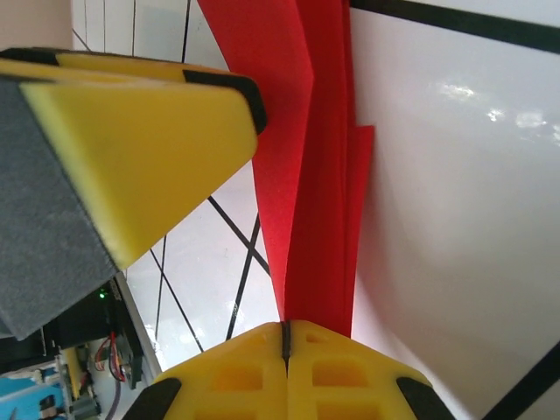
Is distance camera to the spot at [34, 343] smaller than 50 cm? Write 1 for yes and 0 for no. 1
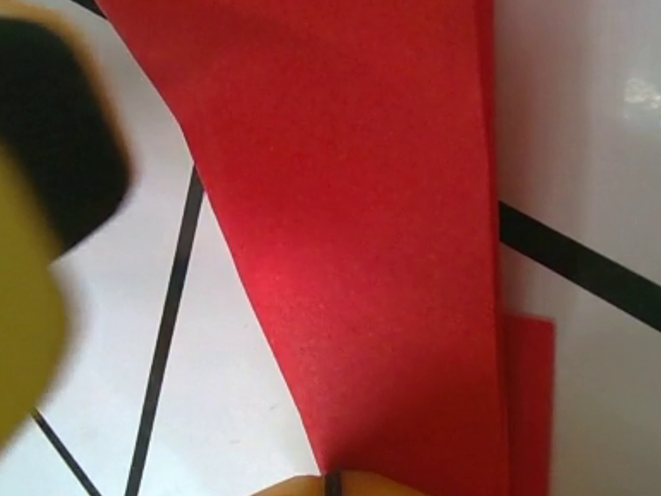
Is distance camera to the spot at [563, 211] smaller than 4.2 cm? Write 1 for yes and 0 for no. 0
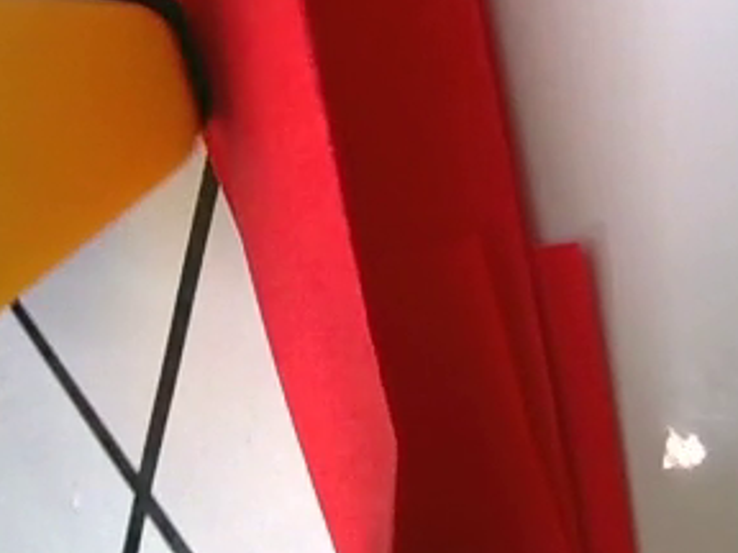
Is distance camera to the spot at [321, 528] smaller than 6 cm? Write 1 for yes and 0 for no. 0
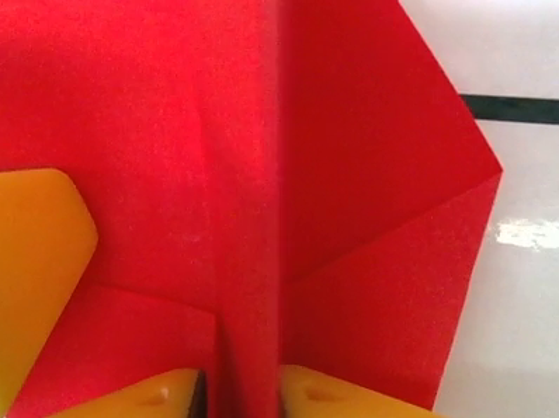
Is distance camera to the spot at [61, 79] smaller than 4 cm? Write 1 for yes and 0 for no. 0
